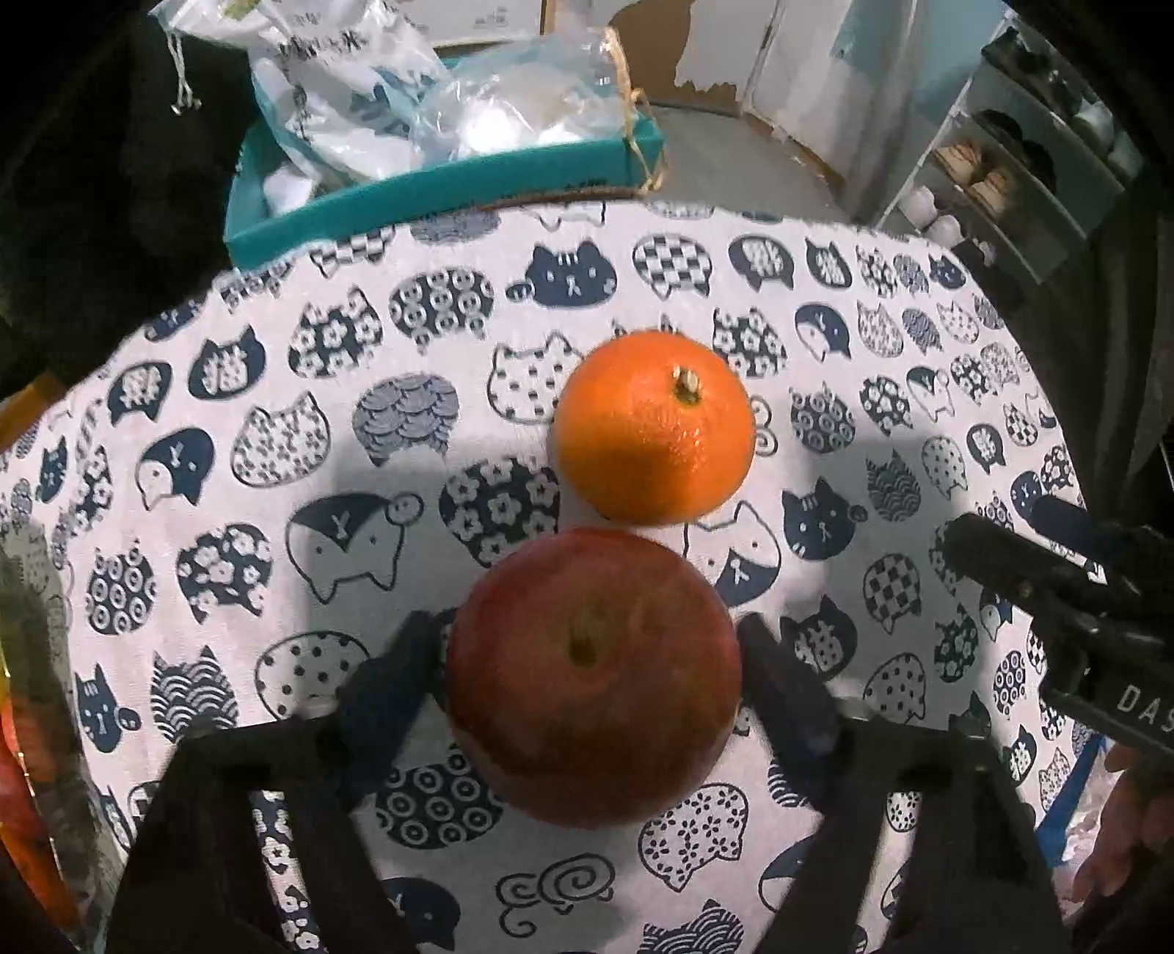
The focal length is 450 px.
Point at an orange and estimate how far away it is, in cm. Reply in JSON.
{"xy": [654, 425], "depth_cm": 11.5}
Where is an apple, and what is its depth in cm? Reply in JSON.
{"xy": [591, 671], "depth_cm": 7.9}
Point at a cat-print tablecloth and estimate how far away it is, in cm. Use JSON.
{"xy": [293, 440], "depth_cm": 14.0}
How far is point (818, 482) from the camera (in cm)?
17.7
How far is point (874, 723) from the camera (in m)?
0.065
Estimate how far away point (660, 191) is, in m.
0.847
